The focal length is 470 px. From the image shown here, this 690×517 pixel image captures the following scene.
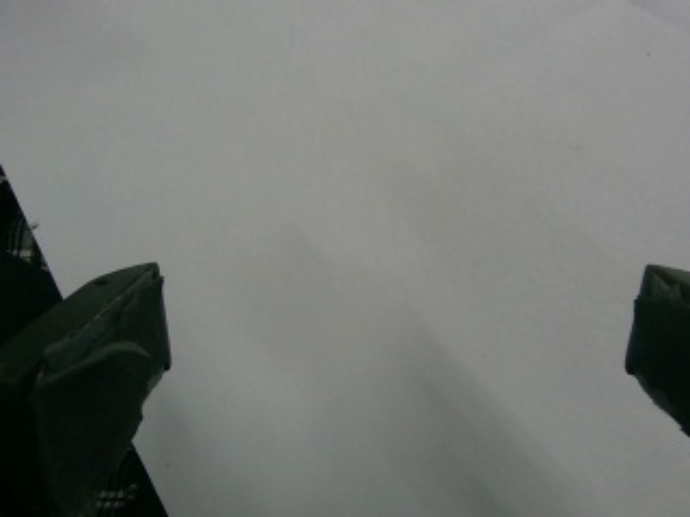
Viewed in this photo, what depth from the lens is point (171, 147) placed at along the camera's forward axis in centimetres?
20.3

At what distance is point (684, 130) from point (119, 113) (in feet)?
0.792

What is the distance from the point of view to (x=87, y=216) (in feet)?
0.627

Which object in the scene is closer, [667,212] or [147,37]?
[667,212]

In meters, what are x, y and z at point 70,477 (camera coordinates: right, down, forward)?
(-0.036, 0.029, 0.062)

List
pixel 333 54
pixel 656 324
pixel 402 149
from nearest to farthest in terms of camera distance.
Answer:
pixel 656 324, pixel 402 149, pixel 333 54

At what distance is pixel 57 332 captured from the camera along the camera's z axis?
0.065 m

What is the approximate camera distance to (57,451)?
59 millimetres

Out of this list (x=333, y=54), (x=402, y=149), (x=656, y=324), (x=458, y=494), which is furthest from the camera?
(x=333, y=54)

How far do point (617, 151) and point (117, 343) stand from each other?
188mm

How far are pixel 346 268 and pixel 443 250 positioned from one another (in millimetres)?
36

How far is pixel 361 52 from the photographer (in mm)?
219

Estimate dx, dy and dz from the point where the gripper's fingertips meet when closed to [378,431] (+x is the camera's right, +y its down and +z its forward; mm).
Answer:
(0, 48, 34)

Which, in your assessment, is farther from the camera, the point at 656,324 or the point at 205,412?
the point at 205,412

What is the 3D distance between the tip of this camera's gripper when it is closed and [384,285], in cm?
5.5

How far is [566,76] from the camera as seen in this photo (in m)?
0.202

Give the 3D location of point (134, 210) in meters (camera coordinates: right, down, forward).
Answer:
(-0.085, -0.020, 0.191)

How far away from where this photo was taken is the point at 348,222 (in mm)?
180

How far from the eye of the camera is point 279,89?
0.213 metres

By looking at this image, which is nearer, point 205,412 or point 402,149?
point 205,412

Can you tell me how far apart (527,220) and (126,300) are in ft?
0.467

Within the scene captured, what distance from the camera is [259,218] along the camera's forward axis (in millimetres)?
184

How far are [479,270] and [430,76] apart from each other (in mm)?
96

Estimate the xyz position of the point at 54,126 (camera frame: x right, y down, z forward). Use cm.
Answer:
(-13.3, -6.1, 21.5)

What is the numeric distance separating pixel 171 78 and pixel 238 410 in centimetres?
15.9

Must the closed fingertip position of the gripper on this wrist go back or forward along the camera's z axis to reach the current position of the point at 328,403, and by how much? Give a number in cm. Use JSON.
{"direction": "forward", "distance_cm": 3.9}

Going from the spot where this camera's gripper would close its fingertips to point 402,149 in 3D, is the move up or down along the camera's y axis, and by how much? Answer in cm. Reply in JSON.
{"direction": "up", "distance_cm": 5.1}
